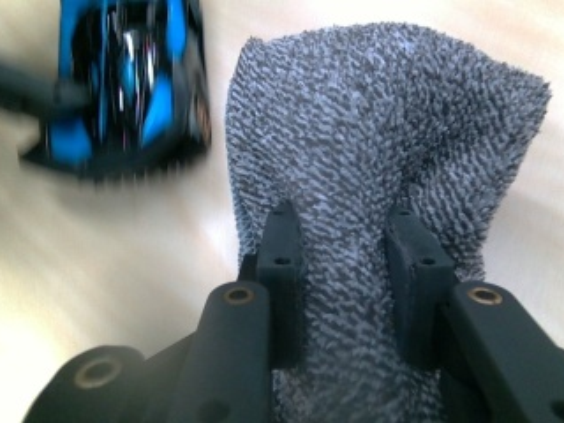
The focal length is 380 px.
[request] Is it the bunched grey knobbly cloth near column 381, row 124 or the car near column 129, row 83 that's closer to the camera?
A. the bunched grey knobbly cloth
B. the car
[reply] A
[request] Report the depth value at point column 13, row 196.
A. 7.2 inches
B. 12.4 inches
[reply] A
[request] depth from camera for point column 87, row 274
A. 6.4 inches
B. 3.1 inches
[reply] A
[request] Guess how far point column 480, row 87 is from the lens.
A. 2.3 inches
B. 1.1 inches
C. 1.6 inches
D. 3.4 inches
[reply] D
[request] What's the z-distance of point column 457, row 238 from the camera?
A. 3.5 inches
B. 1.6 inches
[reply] A
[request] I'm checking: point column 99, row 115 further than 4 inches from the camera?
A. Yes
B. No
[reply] A
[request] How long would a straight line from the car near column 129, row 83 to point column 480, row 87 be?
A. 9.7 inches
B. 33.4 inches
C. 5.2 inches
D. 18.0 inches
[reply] C
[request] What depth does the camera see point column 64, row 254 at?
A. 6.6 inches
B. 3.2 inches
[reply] A
